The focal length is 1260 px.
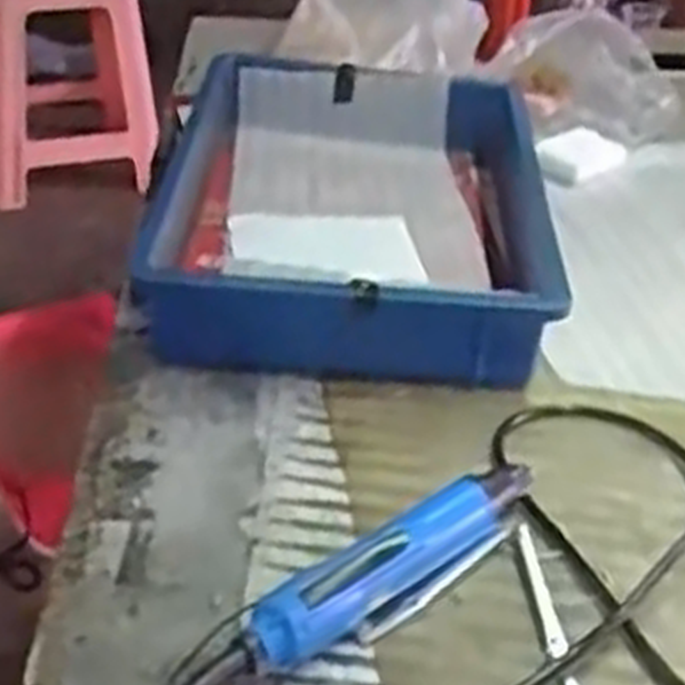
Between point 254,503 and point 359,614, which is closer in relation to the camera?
point 359,614

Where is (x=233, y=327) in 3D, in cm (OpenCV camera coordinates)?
(-7.2, -1.0, 83.8)

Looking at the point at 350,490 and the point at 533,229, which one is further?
the point at 533,229

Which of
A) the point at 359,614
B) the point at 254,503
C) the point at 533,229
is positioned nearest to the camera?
the point at 359,614

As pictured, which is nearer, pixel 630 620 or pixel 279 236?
pixel 630 620

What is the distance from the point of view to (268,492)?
29.66 inches

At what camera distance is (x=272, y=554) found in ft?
2.31

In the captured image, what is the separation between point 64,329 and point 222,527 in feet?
1.97

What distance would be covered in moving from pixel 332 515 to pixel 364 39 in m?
0.76

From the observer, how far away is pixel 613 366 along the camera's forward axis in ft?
2.94

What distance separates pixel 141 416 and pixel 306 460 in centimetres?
11.4

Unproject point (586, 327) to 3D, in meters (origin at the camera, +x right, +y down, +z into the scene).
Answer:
(0.180, -0.011, 0.932)

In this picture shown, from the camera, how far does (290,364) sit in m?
0.86

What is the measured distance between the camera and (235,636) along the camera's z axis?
24.07 inches

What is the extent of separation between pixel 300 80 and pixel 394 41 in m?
0.23

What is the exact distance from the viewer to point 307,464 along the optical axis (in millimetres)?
784

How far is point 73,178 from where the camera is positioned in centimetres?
261.3

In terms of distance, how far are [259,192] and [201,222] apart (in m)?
0.12

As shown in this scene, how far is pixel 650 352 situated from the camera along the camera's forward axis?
0.93m

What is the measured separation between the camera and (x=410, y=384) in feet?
2.85

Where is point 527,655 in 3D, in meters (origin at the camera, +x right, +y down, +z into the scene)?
(0.092, 0.155, 0.642)

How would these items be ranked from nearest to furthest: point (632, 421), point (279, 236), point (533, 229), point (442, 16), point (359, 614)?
point (359, 614) → point (632, 421) → point (533, 229) → point (279, 236) → point (442, 16)

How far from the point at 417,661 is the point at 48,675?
180 millimetres
